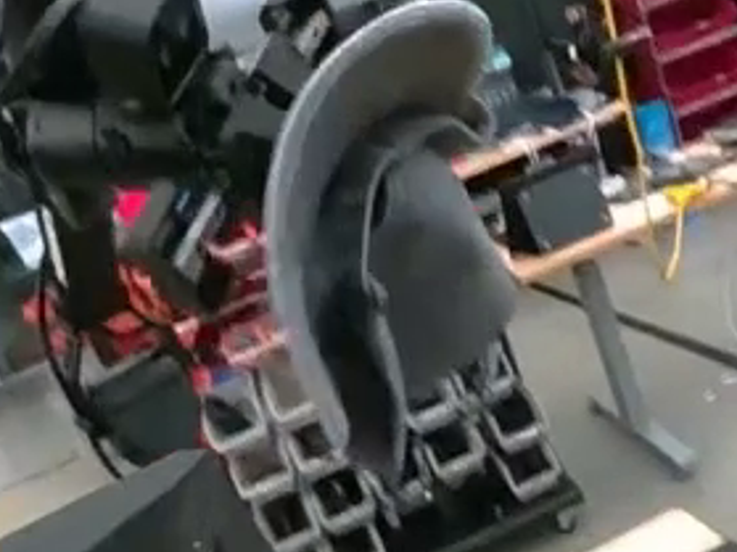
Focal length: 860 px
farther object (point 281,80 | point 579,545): Point 579,545.
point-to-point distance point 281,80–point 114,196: 0.13 m.
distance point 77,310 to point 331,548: 1.79 m.
